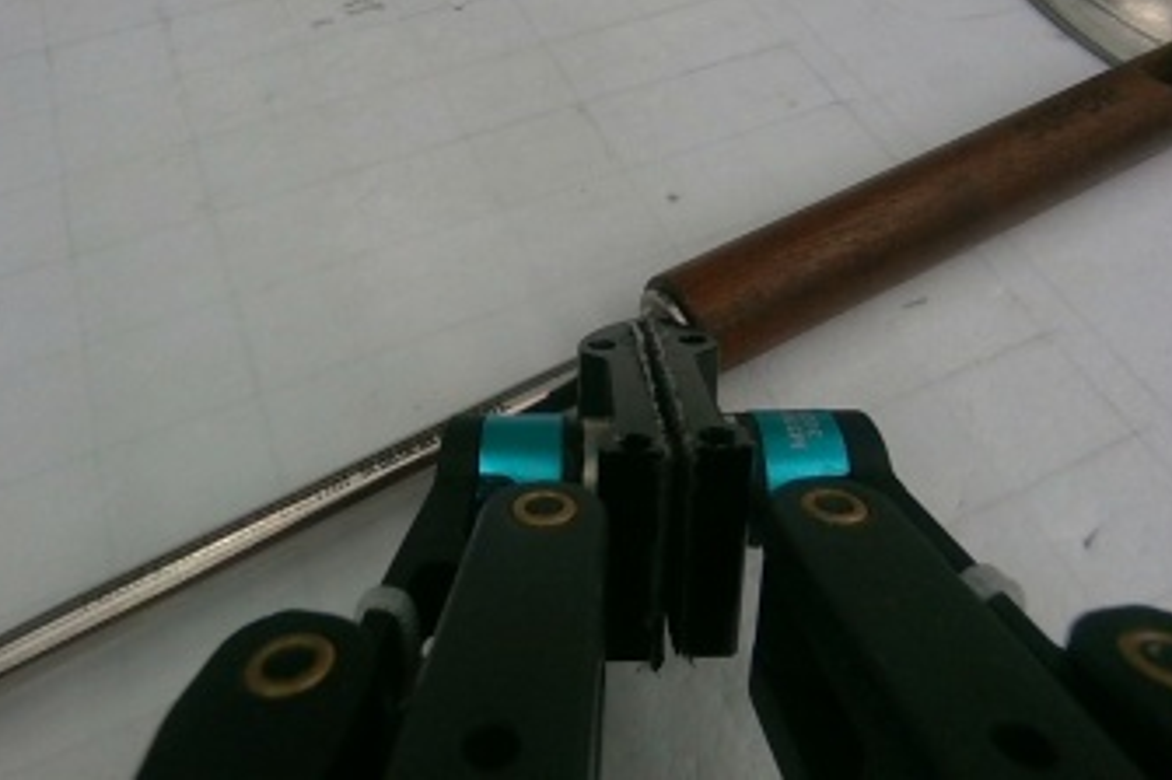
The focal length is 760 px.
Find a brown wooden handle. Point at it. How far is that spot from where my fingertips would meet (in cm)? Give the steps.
Where the fingertips would meet: at (623, 403), depth ≈ 11.2 cm
Brown wooden handle: at (827, 257), depth ≈ 11.6 cm
Forward = object depth - fingertip depth = 11.6 - 11.2 = 0.4 cm
Right of the fingertips ≈ 3.1 cm
Down from the fingertips ≈ -2.2 cm
Straight-line distance = √(forward² + right² + down²) = √(0.4² + 3.1² + (-2.2)²) = 3.8 cm
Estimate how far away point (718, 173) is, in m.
0.138
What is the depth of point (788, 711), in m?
0.068
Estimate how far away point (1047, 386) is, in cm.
11.6
